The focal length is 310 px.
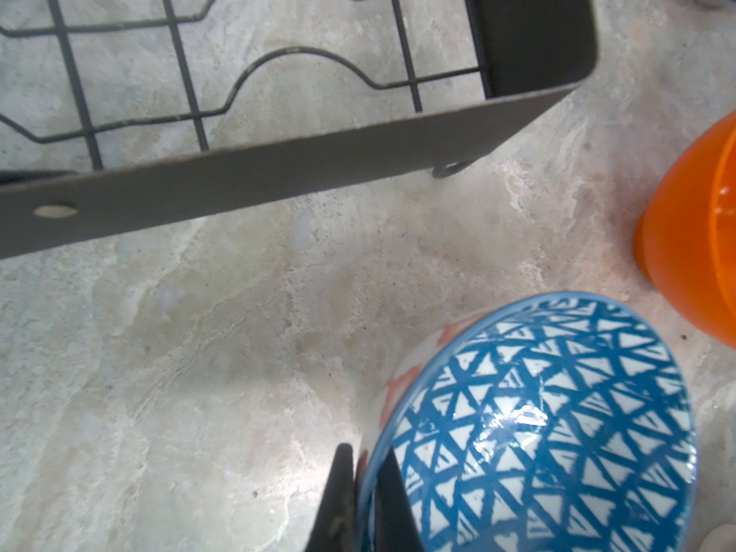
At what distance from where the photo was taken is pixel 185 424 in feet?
0.452

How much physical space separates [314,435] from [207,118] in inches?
5.81

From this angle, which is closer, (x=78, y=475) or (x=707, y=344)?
(x=78, y=475)

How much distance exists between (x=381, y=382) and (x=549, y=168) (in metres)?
0.143

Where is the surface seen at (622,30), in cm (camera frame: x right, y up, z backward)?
(14.7, 13.3, -18.5)

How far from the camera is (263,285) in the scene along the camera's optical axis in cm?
14.5

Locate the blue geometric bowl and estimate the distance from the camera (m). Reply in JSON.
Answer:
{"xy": [549, 431], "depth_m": 0.135}

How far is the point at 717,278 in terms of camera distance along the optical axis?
12.3 centimetres

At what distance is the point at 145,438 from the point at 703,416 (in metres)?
0.312

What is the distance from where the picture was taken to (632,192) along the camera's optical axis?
18.5cm

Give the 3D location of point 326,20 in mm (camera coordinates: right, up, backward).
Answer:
(-20, 115, -151)

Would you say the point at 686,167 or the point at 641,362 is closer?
the point at 641,362

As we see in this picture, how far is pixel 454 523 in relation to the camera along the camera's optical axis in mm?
121

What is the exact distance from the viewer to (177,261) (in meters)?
0.138

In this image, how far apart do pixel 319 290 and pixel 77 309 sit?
4.09 inches

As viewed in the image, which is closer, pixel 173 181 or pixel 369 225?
pixel 173 181

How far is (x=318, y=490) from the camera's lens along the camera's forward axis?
14.8 cm

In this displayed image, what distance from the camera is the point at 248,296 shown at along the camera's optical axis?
0.472 feet
